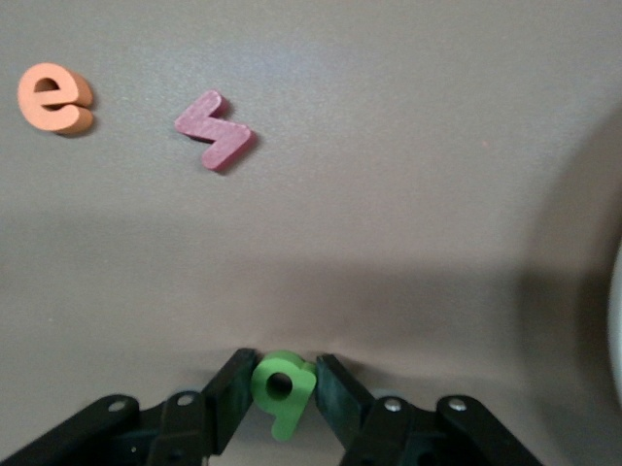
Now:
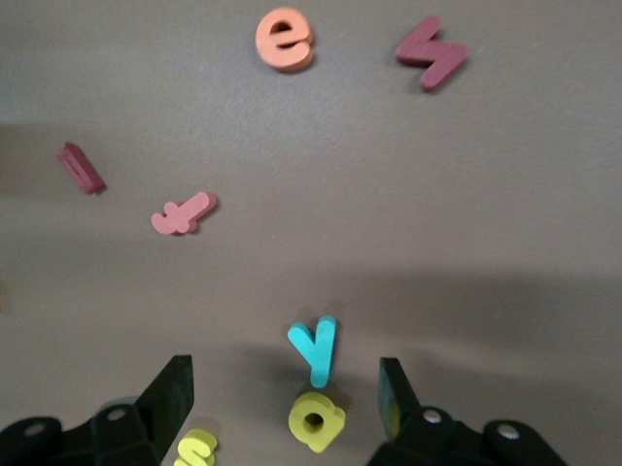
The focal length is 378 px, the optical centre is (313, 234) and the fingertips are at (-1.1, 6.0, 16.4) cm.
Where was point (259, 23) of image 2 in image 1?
[21, 79]
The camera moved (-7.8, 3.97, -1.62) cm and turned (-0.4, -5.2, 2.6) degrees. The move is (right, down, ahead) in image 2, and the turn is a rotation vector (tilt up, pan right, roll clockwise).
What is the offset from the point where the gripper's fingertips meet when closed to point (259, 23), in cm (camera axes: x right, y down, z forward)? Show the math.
In image 1: (21, 79)
Lens distortion: small
Without the rotation = (21, 79) rotated by (0.4, 5.2, -2.6) degrees = (65, 98)
Disparity in x = 65 - 259 = -194 px
Pixels from centre = 65 - 313 = -248 px
Depth = (focal length × move right - pixels from centre × move ahead) / disparity = (378 × (-7.8) - (-248) × (-1.62)) / (-194) = (-2948.4 - 401.76) / (-194) = -3350.16 / (-194) = 17.3 cm
Right of the camera = (x - centre x) × depth / focal length = (259 - 313) × 17.3 / 378 = -2.5 cm
Down from the camera = (y - centre y) × depth / focal length = (23 - 234) × 17.3 / 378 = -9.7 cm
From the fingertips = (right, down, depth) - fingertips = (-2.5, -9.7, 17.3) - (-1.1, 6.0, 16.4) = (-1.4, -15.7, 0.9) cm
Would closing now pinch that exact spot? no
